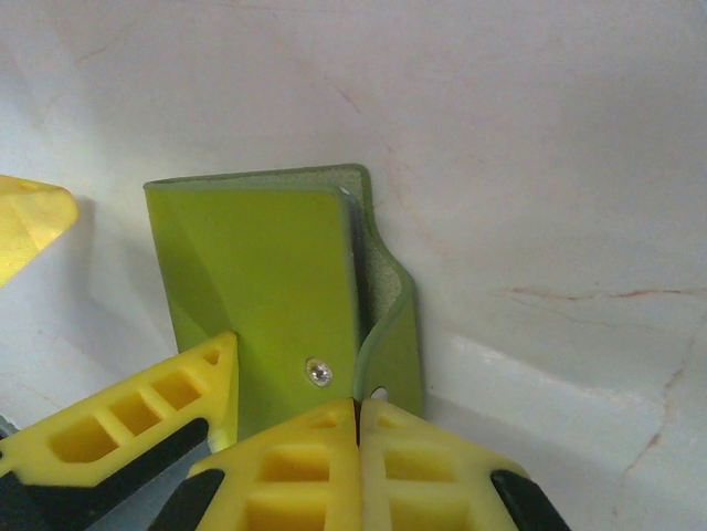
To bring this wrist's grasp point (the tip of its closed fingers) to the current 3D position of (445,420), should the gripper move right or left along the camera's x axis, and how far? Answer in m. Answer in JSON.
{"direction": "right", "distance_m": 0.025}

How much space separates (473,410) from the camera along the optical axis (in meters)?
0.12

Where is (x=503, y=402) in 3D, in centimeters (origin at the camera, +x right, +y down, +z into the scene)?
(3.9, 3.5, 11.1)

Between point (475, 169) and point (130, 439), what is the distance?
0.10 metres

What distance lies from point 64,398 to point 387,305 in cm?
23.3

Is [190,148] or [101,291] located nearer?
[190,148]

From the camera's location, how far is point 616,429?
98 mm

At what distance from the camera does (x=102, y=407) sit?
0.315ft

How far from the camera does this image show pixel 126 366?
203 millimetres

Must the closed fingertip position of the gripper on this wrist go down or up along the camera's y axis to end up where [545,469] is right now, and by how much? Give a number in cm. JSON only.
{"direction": "down", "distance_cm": 1.9}

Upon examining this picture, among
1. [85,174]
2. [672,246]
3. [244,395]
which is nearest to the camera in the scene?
[672,246]

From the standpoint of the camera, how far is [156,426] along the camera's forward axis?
0.317 ft

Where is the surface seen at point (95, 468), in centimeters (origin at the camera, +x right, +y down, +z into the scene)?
(-5.1, 4.0, 8.5)

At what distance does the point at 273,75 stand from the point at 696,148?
0.321ft

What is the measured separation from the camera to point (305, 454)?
2.84 inches

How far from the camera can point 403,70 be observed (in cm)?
10.0

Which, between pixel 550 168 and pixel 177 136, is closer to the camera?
pixel 550 168

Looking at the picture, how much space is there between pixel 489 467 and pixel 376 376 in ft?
0.12

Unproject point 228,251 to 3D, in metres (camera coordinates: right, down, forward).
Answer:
(-0.034, -0.004, 0.118)

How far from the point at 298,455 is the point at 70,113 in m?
0.17

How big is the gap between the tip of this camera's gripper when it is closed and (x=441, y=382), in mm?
34

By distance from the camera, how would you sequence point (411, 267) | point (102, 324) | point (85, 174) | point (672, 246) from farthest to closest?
point (102, 324) → point (85, 174) → point (411, 267) → point (672, 246)

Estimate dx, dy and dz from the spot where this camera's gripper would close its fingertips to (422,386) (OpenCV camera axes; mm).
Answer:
(19, 0, 28)

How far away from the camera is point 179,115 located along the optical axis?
0.14 m

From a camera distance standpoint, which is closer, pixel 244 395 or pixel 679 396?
pixel 679 396

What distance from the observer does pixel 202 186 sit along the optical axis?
0.384 feet

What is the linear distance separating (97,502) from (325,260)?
0.213 feet
